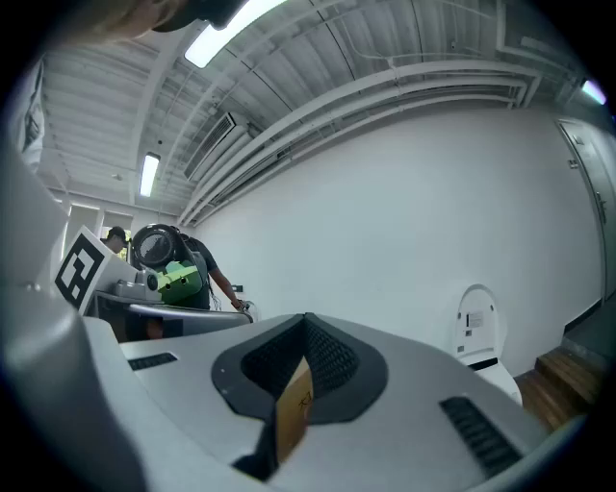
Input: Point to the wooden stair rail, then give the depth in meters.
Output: not in frame
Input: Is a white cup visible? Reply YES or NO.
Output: NO
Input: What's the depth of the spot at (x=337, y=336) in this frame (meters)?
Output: 0.08 meters
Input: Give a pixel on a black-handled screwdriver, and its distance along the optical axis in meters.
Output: no black-handled screwdriver in this image
